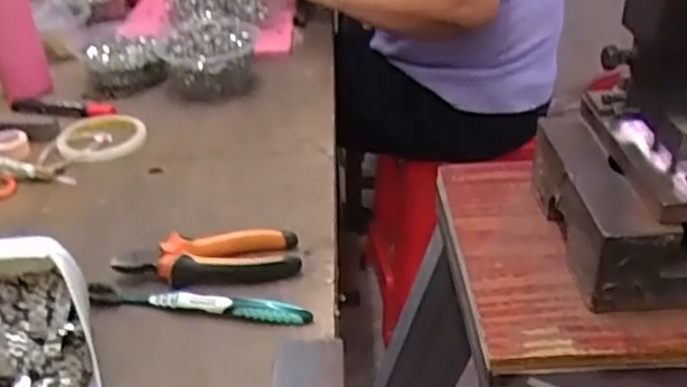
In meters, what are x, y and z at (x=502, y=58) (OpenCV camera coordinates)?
(0.260, -0.220, 1.157)

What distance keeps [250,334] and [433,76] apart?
75.0 cm

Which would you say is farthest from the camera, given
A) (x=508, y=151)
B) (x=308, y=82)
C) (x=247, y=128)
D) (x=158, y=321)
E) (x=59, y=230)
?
(x=508, y=151)

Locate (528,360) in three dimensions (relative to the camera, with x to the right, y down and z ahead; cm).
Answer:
(14.6, 13.2, 55.8)

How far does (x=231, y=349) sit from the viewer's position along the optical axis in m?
0.528

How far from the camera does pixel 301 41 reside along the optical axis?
1072 millimetres

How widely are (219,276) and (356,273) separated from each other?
109.3 cm

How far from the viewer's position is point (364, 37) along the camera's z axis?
1288mm

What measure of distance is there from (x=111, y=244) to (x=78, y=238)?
0.107 feet

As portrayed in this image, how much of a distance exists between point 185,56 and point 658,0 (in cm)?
53.8

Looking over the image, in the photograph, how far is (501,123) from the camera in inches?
48.80

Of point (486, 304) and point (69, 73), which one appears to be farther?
point (69, 73)

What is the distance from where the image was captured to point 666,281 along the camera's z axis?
1.887 ft

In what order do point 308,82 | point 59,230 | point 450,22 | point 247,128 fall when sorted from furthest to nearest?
point 450,22 > point 308,82 > point 247,128 > point 59,230

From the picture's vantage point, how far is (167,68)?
898 millimetres

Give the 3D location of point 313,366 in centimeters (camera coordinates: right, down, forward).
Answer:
(-2.1, 12.1, 49.5)

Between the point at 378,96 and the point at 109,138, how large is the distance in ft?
1.780

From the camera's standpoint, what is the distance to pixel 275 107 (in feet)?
2.867

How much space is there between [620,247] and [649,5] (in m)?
0.201

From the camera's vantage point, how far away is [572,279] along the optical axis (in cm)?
62.0

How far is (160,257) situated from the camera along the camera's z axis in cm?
58.8

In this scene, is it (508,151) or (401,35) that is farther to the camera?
(508,151)

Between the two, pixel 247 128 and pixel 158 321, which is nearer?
pixel 158 321
